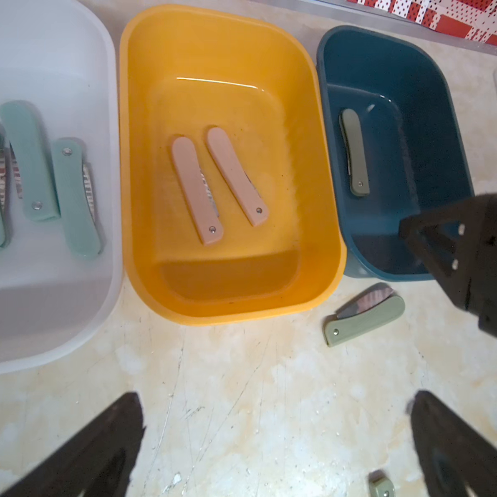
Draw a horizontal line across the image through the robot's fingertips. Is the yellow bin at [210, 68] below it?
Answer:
No.
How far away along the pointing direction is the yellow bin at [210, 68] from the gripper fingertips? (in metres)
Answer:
Around 0.266 m to go.
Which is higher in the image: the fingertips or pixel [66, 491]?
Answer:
The fingertips are higher in the image.
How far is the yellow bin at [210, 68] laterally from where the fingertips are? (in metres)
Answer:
0.062 m left or so.
